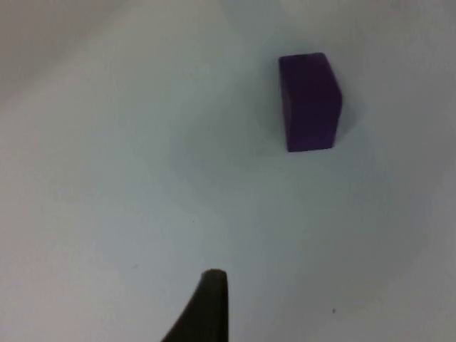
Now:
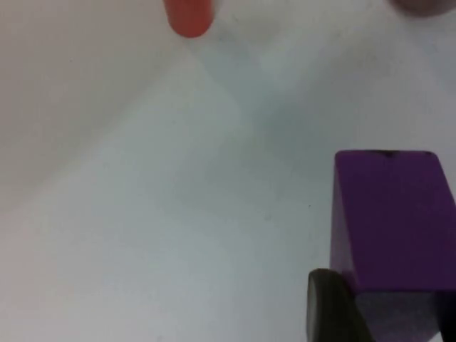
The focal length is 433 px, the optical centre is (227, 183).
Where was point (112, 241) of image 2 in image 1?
[89, 161]
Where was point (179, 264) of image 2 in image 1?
[161, 193]
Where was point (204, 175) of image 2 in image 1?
[194, 100]
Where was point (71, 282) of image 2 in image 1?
[43, 201]
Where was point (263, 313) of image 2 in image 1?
[243, 249]
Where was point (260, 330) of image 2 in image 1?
[238, 267]
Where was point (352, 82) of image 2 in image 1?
[364, 12]
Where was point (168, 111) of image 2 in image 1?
[160, 23]
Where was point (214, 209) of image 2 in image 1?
[202, 138]
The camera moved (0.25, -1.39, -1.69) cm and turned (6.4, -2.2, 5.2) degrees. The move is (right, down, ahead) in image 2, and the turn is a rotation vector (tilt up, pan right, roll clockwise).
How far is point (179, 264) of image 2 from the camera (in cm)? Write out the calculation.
Match in image 1: (161, 193)
Lens distortion: small
Corrected for the turn = (161, 193) rotated by (-6.4, 2.2, -5.2) degrees = (181, 247)
Parallax in y = 247 - 264 = -17 px
Pixels from centre = 247 - 183 = 64 px
Depth = (focal length · move down - pixels from centre · move ahead) / parallax = (433 · (-1.39) - 64 · (-1.69)) / (-17) = (-601.87 - (-108.16)) / (-17) = -493.71 / (-17) = 29.0 cm
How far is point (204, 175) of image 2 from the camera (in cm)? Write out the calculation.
Match in image 1: (194, 100)
Lens distortion: small
Corrected for the turn = (194, 100) rotated by (-6.4, 2.2, -5.2) degrees = (206, 152)
Parallax in y = 152 - 175 = -23 px
Pixels from centre = 152 - 183 = -31 px
Depth = (focal length · move down - pixels from centre · move ahead) / parallax = (433 · (-1.39) - (-31) · (-1.69)) / (-23) = (-601.87 - 52.39) / (-23) = -654.26 / (-23) = 28.4 cm
